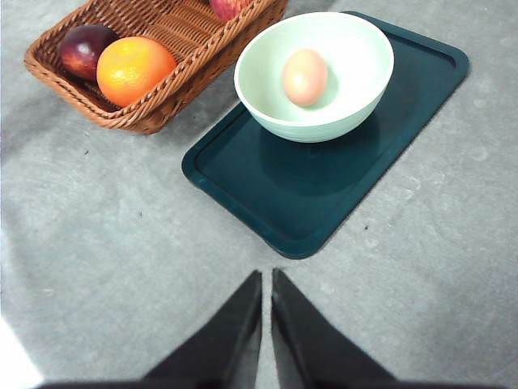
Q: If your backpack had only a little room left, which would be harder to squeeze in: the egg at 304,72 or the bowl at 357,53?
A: The bowl.
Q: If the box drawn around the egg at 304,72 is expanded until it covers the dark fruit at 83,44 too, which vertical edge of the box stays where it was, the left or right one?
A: Right.
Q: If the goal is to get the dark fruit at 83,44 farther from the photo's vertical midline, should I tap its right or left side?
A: Right.
